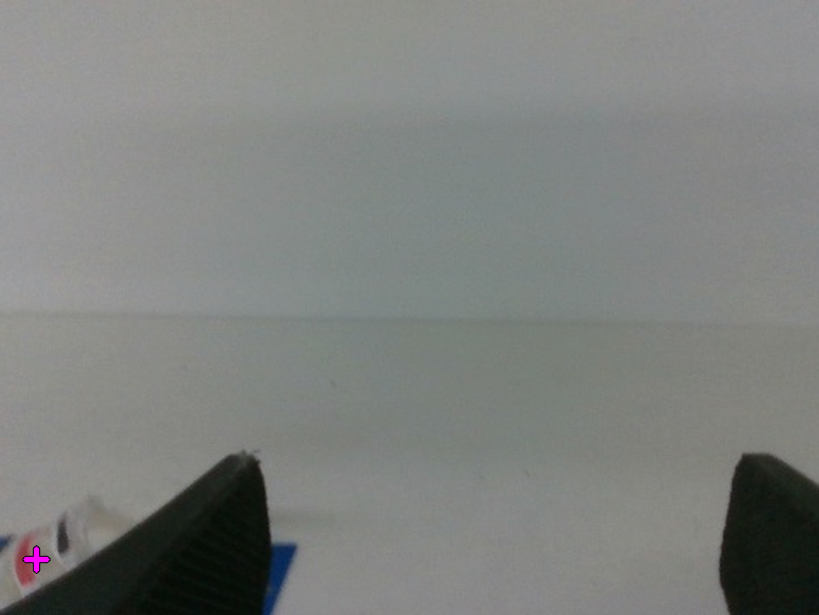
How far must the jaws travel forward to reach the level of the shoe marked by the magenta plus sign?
approx. 22.5 cm
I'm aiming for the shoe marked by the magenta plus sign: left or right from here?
left
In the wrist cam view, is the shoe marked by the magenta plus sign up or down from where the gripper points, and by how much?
18.7 cm down
